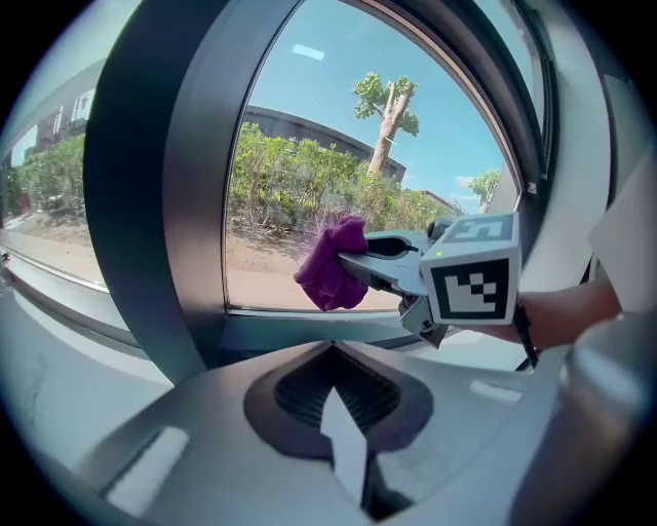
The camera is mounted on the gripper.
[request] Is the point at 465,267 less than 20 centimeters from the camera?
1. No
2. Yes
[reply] 2. Yes
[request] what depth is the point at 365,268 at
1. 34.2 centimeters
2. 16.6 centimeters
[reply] 2. 16.6 centimeters
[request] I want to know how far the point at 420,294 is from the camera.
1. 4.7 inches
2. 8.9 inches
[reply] 1. 4.7 inches
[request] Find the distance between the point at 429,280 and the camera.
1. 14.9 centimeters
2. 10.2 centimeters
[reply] 2. 10.2 centimeters
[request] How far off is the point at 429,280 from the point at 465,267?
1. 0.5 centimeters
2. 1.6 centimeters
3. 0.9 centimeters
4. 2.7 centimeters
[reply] 4. 2.7 centimeters
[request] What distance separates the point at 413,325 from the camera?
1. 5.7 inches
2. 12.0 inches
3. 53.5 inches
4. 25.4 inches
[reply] 1. 5.7 inches
